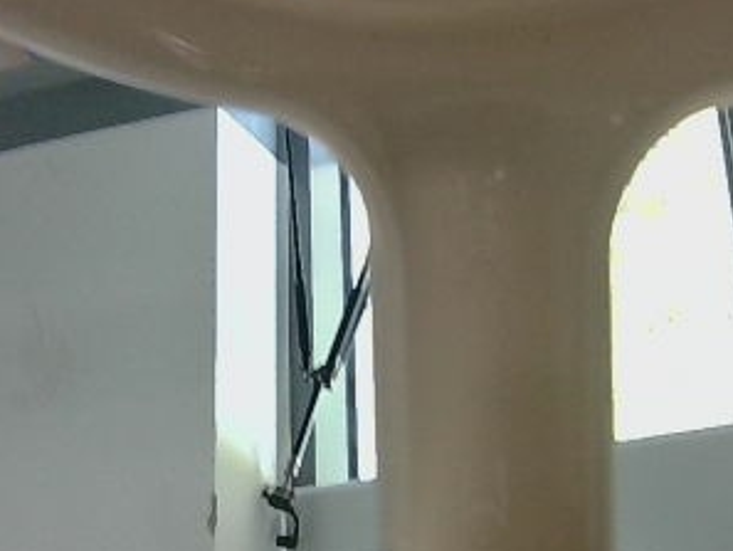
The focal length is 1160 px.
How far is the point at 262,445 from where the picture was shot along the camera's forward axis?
2.029 metres

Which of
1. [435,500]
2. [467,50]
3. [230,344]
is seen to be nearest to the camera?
[435,500]

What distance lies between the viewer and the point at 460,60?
0.170 m

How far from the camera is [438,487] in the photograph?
140mm

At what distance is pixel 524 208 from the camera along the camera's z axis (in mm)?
143

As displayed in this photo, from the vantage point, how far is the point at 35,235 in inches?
87.39

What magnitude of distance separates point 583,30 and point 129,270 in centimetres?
196.3

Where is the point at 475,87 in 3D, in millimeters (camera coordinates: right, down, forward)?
(14, -24, 151)

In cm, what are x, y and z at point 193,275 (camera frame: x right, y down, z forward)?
(-30.1, 0.1, 203.2)

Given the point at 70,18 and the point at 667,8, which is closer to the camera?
the point at 70,18

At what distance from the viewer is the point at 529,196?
0.143 metres

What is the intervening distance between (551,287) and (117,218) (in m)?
2.072

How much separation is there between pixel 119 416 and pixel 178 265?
0.930 ft

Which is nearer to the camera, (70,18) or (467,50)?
(70,18)

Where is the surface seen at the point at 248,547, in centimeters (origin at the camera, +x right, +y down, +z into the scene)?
(-19.7, 45.2, 191.1)

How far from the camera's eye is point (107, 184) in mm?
2198

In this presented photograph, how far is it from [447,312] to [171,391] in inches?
72.80

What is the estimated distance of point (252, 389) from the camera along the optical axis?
2042mm

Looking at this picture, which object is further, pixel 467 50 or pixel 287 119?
pixel 467 50

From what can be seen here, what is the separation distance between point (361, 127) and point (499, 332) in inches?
1.23

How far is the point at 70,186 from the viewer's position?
7.333 ft

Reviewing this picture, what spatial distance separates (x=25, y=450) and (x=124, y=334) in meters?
0.263

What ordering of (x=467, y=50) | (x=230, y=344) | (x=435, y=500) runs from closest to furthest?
(x=435, y=500) < (x=467, y=50) < (x=230, y=344)
